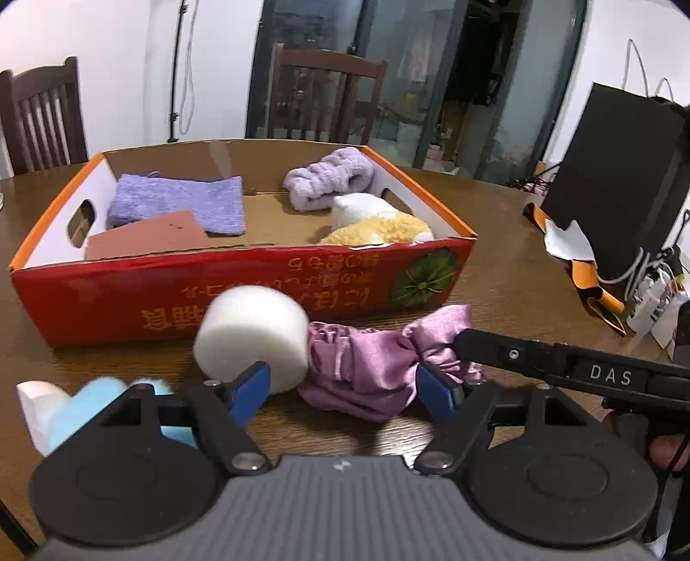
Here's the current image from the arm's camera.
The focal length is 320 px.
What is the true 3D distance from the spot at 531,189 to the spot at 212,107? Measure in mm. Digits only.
1957
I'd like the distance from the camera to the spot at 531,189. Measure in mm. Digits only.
1738
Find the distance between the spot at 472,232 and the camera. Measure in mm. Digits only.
229
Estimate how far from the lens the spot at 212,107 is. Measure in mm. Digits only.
1429
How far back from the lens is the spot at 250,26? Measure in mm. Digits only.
1199
